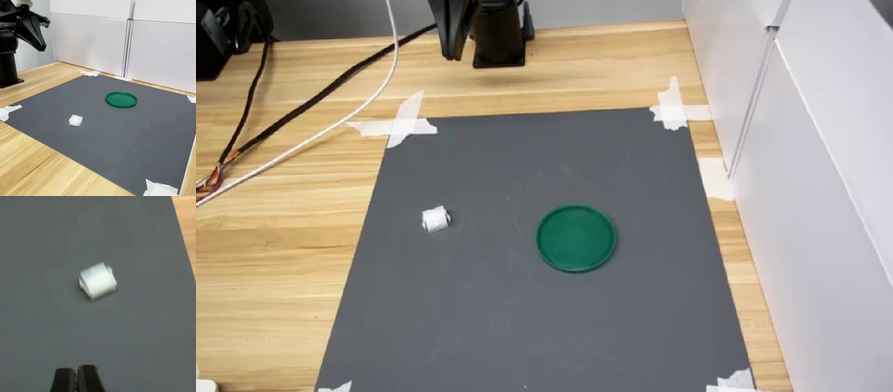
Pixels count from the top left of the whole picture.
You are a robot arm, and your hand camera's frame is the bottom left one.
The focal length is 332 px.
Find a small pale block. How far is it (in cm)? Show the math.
Location: (98, 282)
Endpoints: (81, 288), (113, 274)
Apparent size = √((113 - 81)² + (288 - 274)²) = 35 px
Physical size ≈ 3.1 cm
Depth = focal length × physical size / apparent size = 332 × 3.1 / 35 = 29.4 cm
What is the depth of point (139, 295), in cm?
29.6
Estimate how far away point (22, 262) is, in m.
0.313
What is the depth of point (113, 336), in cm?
28.1
